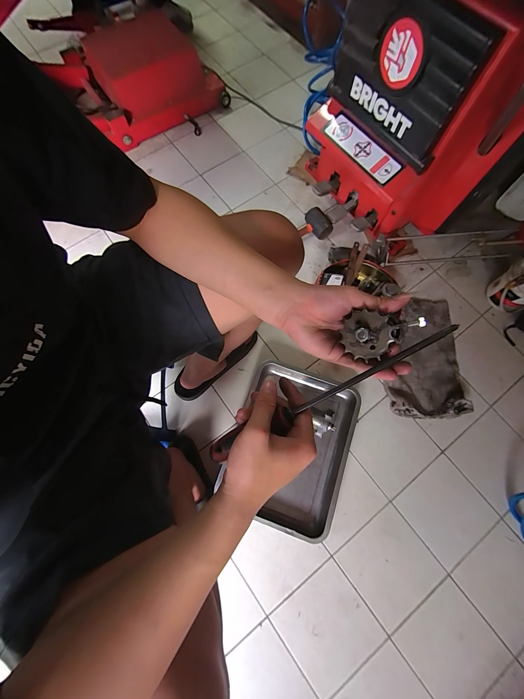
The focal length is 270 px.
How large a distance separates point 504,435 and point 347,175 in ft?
2.920

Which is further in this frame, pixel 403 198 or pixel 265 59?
pixel 265 59

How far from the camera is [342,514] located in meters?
0.690

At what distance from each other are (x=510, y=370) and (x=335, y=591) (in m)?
0.772

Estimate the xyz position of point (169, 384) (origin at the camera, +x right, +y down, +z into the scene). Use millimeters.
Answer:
(-261, 98, 769)

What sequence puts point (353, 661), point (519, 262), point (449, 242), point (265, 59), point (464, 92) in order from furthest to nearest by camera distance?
point (265, 59) > point (449, 242) > point (519, 262) > point (353, 661) > point (464, 92)

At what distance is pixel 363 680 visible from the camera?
60.0 cm

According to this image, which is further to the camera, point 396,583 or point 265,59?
point 265,59

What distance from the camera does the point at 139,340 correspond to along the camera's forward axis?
15.47 inches

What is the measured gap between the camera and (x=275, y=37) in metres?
1.172

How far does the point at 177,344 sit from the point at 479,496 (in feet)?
2.785

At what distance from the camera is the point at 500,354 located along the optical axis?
81.8 cm

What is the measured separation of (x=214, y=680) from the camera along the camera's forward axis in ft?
0.863

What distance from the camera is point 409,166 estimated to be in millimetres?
663

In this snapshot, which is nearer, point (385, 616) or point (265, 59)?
point (385, 616)

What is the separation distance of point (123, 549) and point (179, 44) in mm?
1506

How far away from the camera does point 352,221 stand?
32.92 inches

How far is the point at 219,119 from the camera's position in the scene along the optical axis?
1057 mm

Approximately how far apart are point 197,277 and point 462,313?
0.871 metres

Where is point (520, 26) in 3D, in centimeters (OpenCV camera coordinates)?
(41.0, -51.4, 43.3)

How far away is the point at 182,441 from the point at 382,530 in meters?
0.556

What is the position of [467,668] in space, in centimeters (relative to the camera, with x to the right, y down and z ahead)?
(46.0, 71.3, 60.9)

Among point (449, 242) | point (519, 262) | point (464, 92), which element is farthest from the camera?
point (449, 242)
